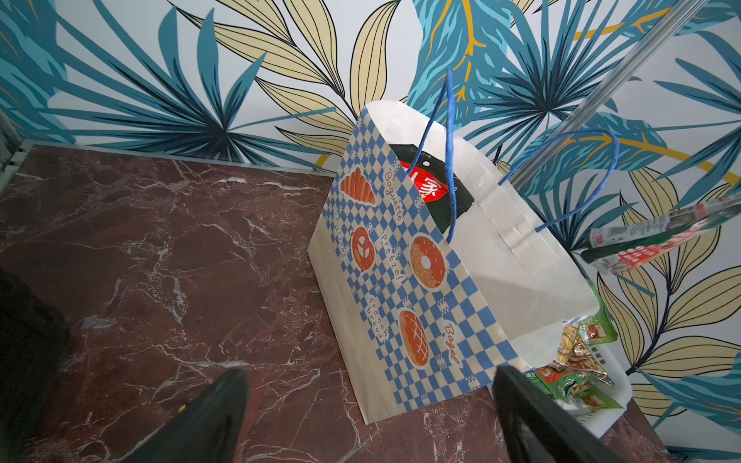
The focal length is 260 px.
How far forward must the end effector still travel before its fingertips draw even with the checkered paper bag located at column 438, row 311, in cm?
About 11.2 centimeters, forward only.
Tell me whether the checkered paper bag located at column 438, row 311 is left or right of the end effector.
Should be right.
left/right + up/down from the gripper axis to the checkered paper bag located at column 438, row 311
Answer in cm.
It's 6.0 centimeters right and 7.4 centimeters down in the gripper's frame.
